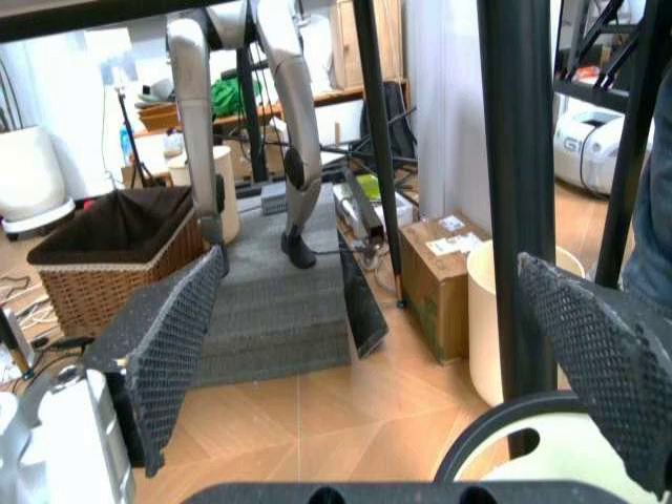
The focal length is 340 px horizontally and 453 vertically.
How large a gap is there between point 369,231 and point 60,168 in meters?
2.400

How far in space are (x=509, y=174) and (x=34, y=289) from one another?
203.2cm

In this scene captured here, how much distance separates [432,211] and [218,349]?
0.891 meters

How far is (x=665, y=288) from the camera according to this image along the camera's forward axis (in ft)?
2.723

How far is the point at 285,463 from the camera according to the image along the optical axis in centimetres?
74.7

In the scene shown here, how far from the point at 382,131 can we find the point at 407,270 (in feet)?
1.064

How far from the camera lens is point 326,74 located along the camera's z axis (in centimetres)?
236.3

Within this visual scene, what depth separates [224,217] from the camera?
1.320m

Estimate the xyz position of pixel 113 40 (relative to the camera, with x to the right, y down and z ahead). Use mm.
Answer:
(-1147, -821, 1769)

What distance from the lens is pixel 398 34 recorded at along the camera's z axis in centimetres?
212.0

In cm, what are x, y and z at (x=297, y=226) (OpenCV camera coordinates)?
(-11.7, -5.9, 112.7)

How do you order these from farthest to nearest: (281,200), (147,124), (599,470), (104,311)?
(147,124)
(281,200)
(104,311)
(599,470)

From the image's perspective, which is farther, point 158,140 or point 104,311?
point 158,140

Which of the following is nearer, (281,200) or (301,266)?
(301,266)

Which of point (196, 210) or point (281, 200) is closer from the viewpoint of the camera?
point (196, 210)

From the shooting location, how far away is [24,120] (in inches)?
91.00

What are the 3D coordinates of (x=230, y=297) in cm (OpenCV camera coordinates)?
(-32.3, 11.2, 107.1)

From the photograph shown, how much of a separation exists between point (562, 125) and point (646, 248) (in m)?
0.948

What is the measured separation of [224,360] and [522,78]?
34.70 inches

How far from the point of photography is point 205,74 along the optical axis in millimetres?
929

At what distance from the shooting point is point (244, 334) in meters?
0.929

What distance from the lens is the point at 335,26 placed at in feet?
6.991

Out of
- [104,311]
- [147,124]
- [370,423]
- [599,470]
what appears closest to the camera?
[599,470]
